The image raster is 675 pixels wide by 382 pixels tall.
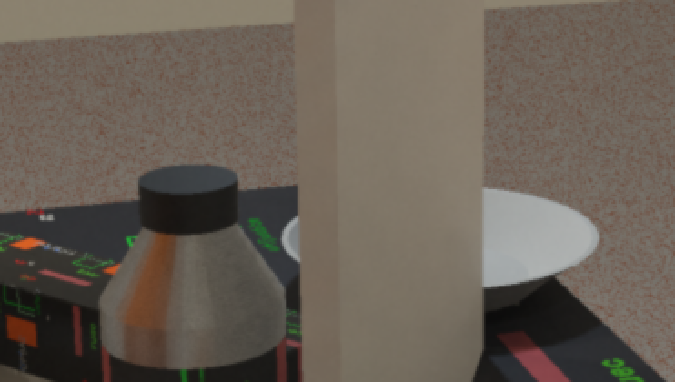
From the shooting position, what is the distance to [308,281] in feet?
1.605

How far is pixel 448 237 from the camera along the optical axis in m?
0.677

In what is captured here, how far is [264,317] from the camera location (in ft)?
1.871

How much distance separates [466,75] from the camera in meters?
0.706

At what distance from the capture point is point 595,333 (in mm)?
804

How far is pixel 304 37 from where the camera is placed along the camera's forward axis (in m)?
0.469

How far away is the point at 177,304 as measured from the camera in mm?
561

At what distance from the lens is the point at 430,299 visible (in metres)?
0.641

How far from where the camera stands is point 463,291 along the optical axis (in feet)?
2.369
